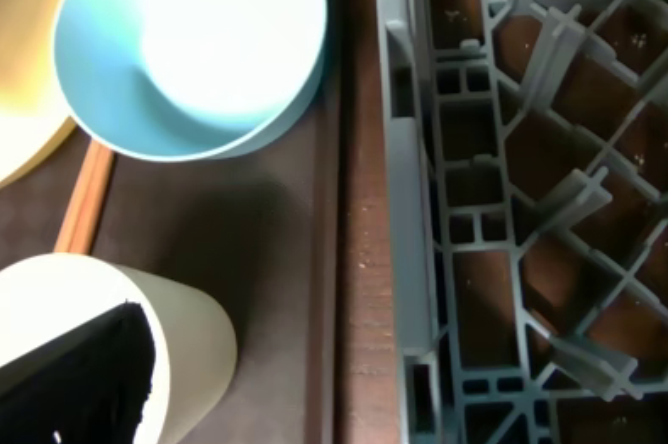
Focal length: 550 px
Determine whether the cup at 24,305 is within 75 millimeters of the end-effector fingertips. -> No
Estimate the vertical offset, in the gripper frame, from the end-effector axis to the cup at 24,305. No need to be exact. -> 47 millimeters down
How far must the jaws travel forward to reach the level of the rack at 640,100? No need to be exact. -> Around 163 millimeters
